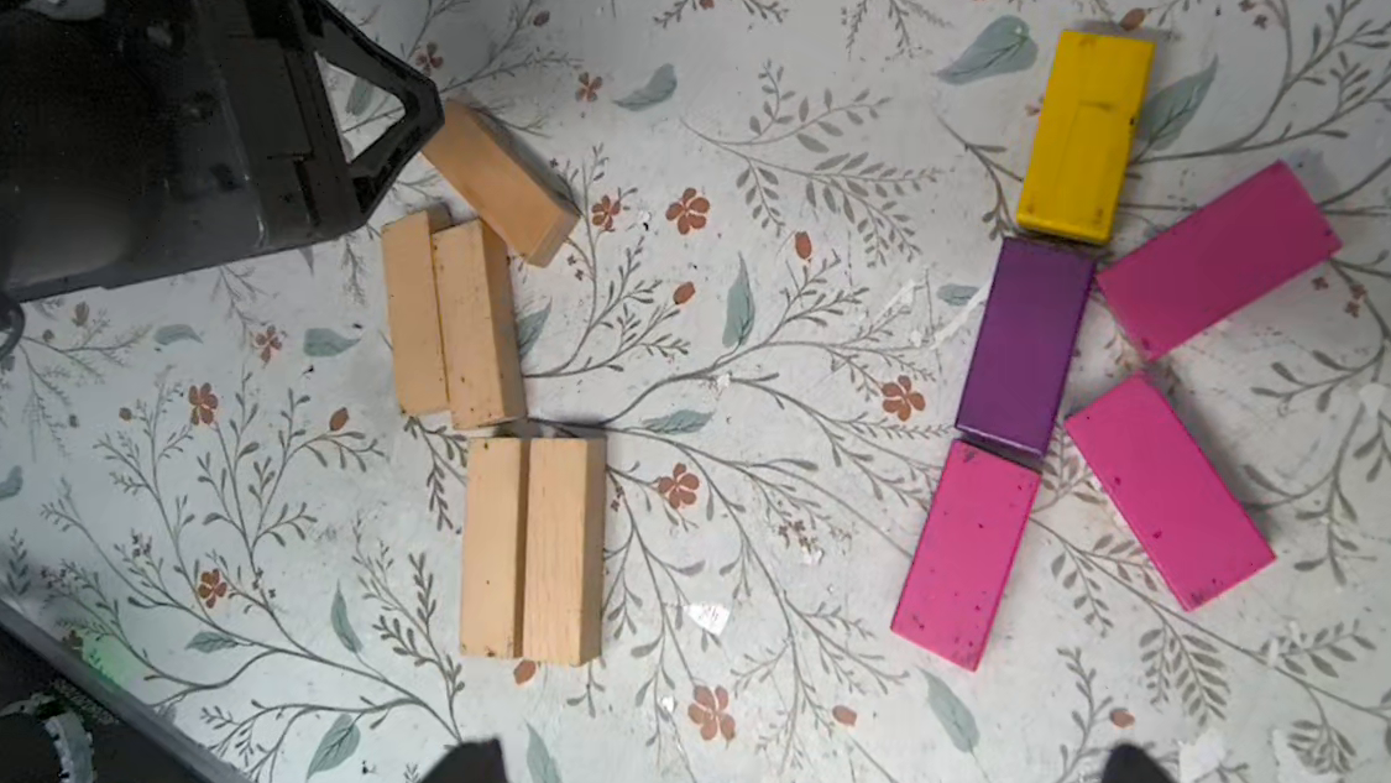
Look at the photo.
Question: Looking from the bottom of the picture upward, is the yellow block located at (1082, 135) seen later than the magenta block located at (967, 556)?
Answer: Yes.

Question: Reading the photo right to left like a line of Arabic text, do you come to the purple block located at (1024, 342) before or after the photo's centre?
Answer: Before.

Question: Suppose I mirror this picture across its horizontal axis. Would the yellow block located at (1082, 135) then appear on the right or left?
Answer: Right.

